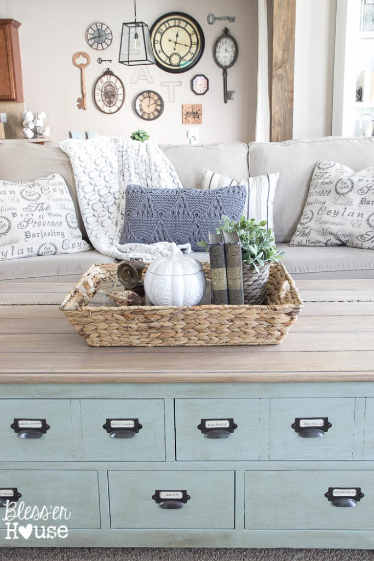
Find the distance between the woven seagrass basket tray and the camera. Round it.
1.9 m
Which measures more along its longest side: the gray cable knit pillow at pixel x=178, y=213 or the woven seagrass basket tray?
the woven seagrass basket tray
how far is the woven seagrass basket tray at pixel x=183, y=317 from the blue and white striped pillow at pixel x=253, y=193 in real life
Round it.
1.1 m
